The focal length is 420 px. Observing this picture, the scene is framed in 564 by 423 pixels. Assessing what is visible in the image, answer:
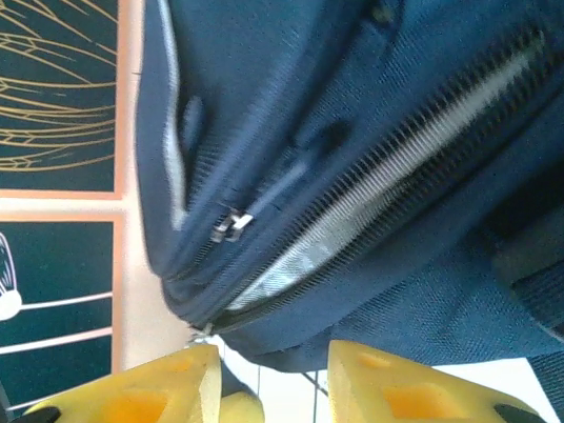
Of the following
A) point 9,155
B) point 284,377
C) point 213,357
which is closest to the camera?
point 213,357

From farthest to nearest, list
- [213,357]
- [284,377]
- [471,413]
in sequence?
[284,377], [213,357], [471,413]

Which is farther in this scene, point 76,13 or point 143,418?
point 76,13

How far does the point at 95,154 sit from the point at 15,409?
370 mm

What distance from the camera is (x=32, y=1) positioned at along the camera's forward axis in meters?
0.523

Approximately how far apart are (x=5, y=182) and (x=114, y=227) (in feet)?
0.489

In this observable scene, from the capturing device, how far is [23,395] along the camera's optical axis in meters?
0.557

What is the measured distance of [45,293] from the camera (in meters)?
0.559

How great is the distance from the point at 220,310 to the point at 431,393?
9.3 cm

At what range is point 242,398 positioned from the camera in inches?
6.06

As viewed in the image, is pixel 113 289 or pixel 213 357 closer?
pixel 213 357

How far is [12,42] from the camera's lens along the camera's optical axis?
51.7cm

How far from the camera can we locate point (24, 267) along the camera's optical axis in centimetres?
54.5

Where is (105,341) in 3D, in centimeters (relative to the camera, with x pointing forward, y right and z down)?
(59.9, -25.9, 19.1)

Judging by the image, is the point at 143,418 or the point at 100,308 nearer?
the point at 143,418

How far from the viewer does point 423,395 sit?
0.233ft

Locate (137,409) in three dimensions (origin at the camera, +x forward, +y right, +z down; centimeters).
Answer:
(7.1, -2.5, 3.5)

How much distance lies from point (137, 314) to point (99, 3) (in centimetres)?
44.5

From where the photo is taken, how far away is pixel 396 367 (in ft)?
0.251

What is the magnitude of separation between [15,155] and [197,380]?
57.7 cm

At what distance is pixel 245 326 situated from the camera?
6.00 inches

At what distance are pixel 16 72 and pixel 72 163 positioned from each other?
134mm

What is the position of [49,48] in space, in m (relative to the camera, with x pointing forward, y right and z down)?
(0.536, -0.309, -0.217)
